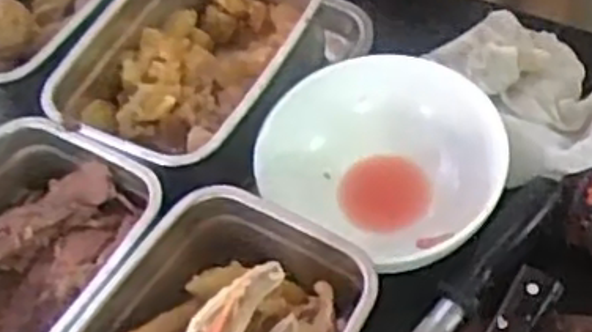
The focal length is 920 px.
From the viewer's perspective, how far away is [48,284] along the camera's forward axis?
2.058 feet

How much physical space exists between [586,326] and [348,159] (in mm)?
206

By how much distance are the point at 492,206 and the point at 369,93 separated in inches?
4.96

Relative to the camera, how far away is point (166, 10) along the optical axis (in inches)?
29.76

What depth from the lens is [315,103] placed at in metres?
0.665

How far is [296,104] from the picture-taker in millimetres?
663

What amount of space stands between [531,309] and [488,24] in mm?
277

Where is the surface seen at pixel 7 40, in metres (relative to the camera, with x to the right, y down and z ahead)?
(-0.225, -0.099, 0.743)

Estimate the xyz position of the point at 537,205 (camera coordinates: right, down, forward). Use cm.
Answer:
(16.0, 2.6, 60.1)

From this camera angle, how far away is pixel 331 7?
76.3 cm

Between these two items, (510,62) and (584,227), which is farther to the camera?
(510,62)

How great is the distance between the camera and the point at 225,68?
0.725 metres

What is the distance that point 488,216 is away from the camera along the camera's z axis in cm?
59.7

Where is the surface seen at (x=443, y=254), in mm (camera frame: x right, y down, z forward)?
(95, 57, 590)

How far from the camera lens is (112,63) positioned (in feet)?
2.340

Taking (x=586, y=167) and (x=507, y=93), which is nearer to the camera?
(x=586, y=167)

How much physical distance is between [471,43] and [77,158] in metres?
0.315

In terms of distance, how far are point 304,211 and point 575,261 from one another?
0.653 feet

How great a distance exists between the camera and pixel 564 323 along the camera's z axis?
55.9 centimetres

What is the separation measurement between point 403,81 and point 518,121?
88mm
